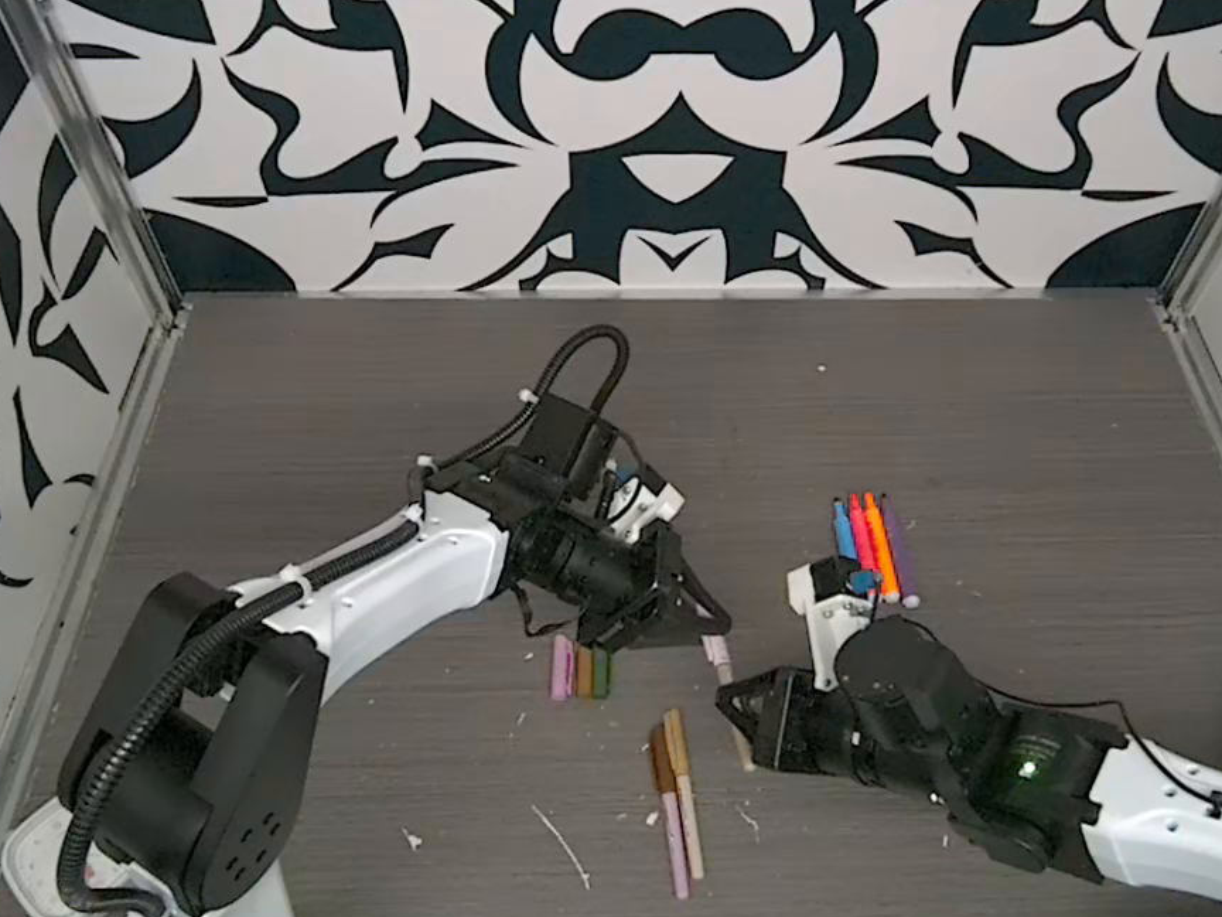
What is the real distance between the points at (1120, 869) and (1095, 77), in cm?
79.1
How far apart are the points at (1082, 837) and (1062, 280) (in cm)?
84.5
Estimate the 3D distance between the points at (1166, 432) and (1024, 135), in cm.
34.7
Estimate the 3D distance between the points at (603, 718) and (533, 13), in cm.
65.0
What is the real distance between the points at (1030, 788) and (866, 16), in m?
0.724
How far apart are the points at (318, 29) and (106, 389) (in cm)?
45.6
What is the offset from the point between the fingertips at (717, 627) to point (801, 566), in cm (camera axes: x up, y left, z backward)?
5.9, -5.3, 7.6
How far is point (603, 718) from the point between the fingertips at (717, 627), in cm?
15.2
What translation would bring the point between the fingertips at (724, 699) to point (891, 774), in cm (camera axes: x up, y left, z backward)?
-0.7, -8.9, 14.3
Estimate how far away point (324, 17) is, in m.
1.011
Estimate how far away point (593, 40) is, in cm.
103.1
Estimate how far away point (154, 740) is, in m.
0.483
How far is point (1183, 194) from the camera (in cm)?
116.5
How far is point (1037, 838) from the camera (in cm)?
57.6
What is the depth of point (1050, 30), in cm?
103.1
